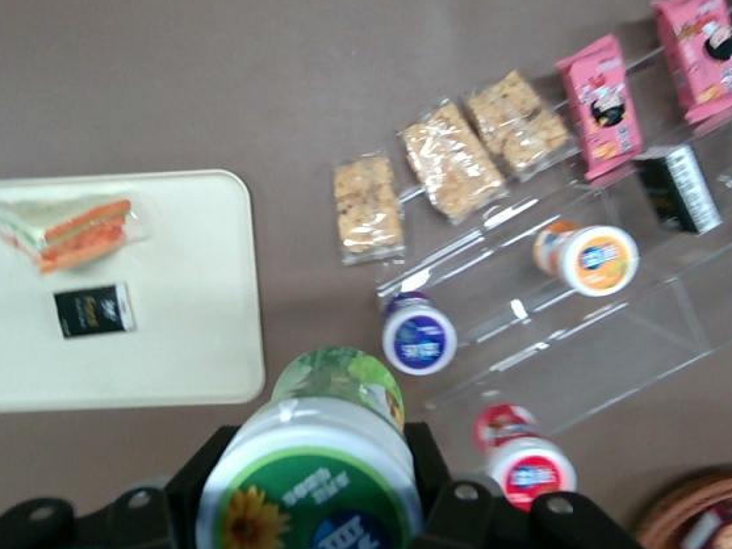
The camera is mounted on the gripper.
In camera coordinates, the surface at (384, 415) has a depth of 140 millimetres.
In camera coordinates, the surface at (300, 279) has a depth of 571 millimetres.
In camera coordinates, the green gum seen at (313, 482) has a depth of 116 millimetres.
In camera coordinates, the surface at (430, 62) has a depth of 531 millimetres.
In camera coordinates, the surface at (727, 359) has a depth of 581 millimetres.
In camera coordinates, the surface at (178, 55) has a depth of 533 millimetres.
